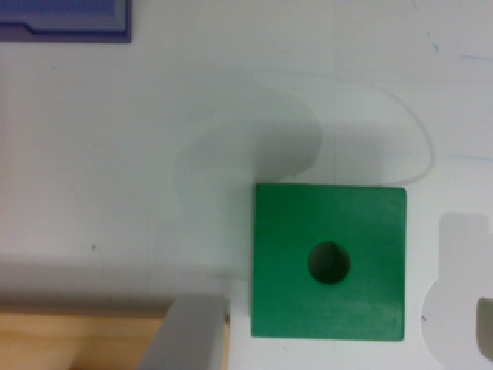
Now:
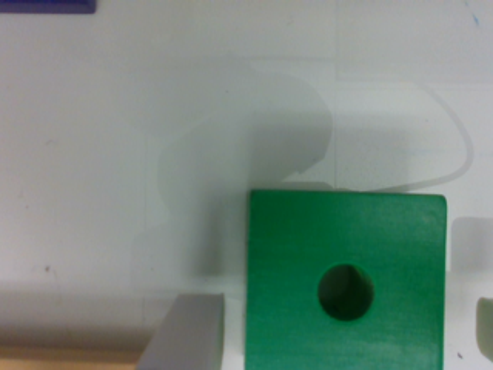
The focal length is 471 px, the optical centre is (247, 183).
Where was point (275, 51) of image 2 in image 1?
[275, 73]
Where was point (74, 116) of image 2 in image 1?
[114, 125]
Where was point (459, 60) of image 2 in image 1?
[424, 81]
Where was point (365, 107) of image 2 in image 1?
[348, 118]
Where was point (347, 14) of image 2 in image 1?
[333, 43]
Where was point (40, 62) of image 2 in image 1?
[87, 82]
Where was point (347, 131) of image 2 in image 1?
[333, 138]
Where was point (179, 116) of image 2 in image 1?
[198, 125]
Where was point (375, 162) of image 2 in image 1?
[355, 162]
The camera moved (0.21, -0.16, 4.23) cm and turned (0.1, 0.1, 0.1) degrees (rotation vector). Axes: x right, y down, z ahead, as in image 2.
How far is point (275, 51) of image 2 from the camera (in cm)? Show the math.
Same point in image 1: (275, 73)
Lens distortion: small
With the camera's turn undone = (275, 73) rotated by (-0.1, -0.1, -0.1) degrees = (274, 74)
Parallax in y = 74 - 51 = 23 px
Pixels from centre = 74 - 183 = -109 px
Depth = (focal length * move down - pixels from centre * move ahead) / parallax = (471 * (-0.16) - (-109) * 4.23) / 23 = (-75.36 - (-461.07)) / 23 = 385.71 / 23 = 16.8 cm
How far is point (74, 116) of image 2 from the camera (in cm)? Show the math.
Same point in image 1: (114, 125)
Lens distortion: small
With the camera's turn undone = (114, 125) rotated by (-0.1, -0.1, -0.1) degrees = (113, 126)
Parallax in x = 113 - 74 = 39 px
Pixels from centre = 113 - 247 = -134 px
Depth = (focal length * move right - pixels from centre * move ahead) / parallax = (471 * 0.21 - (-134) * 4.23) / 39 = (98.91 - (-566.82)) / 39 = 665.73 / 39 = 17.1 cm
